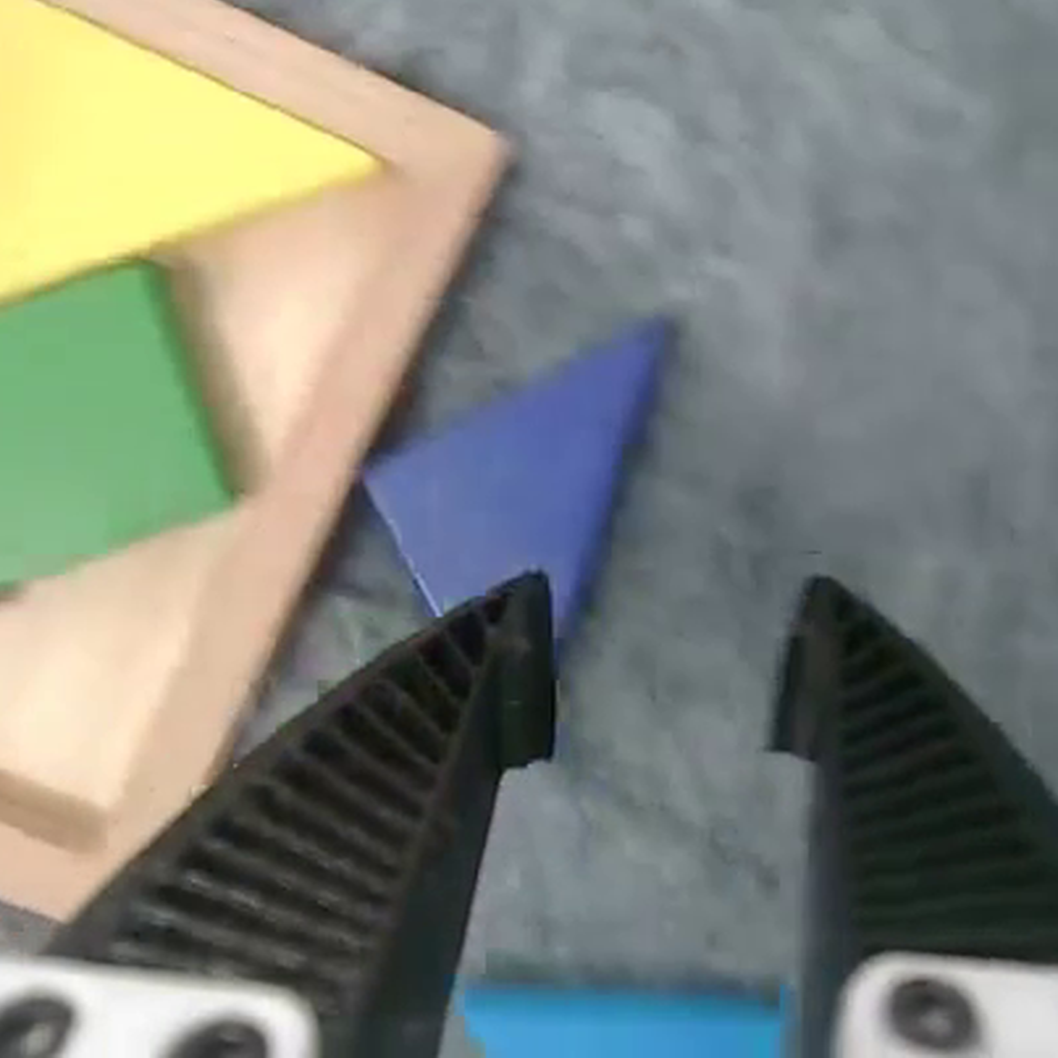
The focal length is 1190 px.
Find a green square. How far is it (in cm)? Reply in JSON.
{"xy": [48, 402], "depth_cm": 15.9}
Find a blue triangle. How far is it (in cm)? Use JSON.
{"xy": [510, 492], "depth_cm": 16.9}
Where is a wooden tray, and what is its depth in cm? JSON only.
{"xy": [1, 754], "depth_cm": 16.8}
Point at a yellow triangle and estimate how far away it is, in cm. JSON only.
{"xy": [1, 145], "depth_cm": 16.0}
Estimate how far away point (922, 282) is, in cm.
18.1
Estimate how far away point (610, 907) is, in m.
0.18
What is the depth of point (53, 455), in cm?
15.9
